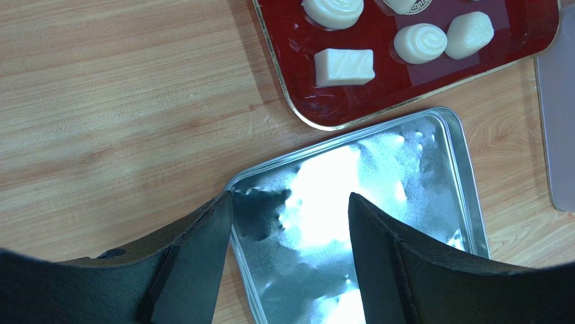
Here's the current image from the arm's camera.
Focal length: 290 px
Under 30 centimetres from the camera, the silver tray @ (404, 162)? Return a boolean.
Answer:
true
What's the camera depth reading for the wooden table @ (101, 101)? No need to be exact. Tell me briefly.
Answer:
16 centimetres or so.
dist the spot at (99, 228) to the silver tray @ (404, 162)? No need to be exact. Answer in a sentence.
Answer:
They're about 20 centimetres apart.
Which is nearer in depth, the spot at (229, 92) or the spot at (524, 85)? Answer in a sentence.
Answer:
The spot at (229, 92) is closer to the camera.
